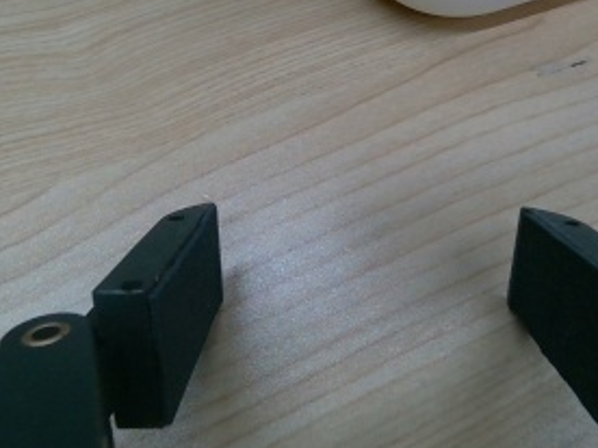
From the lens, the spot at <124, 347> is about 0.067 meters away.
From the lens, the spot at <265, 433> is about 0.096 meters away.
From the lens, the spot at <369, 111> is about 0.133 meters away.
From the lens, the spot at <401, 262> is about 0.112 meters away.
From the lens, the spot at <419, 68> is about 0.140 meters away.
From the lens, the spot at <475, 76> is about 0.138 meters away.
